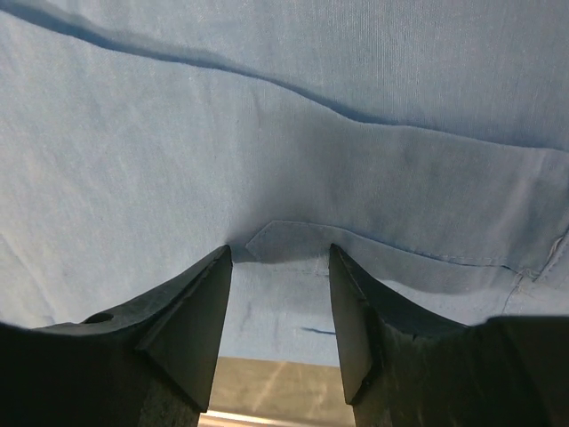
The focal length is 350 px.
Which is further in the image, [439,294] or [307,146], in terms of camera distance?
[439,294]

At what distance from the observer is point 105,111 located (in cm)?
12.5

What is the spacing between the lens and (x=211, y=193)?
0.14 meters

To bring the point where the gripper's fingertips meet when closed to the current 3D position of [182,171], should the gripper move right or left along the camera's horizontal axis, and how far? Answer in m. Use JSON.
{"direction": "left", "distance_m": 0.036}

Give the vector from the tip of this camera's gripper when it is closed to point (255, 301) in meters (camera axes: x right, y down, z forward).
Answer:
(-0.013, 0.027, 0.027)

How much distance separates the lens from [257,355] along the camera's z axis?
0.21 metres

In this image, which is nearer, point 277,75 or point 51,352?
point 51,352

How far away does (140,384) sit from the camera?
0.06 metres

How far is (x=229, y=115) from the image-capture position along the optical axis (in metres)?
0.12

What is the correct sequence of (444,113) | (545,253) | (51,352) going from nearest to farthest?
(51,352), (444,113), (545,253)

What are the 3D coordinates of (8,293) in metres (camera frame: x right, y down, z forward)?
(-0.173, 0.050, 0.211)

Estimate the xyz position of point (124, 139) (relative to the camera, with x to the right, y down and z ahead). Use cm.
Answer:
(-6.2, -2.7, 13.0)

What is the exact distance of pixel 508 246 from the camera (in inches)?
5.28

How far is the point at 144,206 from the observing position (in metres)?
0.15

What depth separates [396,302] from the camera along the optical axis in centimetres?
8.7

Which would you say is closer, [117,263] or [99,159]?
[99,159]

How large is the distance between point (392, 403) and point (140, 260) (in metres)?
0.14

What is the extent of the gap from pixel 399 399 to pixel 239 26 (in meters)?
0.10

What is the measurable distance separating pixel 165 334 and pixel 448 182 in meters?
0.10

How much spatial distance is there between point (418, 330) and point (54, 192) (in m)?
0.15

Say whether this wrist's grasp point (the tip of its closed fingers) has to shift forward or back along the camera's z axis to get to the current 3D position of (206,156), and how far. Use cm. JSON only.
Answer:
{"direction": "back", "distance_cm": 2.1}

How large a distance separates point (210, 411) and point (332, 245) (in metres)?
0.21

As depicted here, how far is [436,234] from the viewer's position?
136mm

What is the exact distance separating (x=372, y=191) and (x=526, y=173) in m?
0.05

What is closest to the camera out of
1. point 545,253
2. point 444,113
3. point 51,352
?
point 51,352

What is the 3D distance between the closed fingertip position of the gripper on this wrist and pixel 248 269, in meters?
0.02

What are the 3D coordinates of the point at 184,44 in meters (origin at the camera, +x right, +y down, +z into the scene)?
(-0.034, -0.052, 0.109)
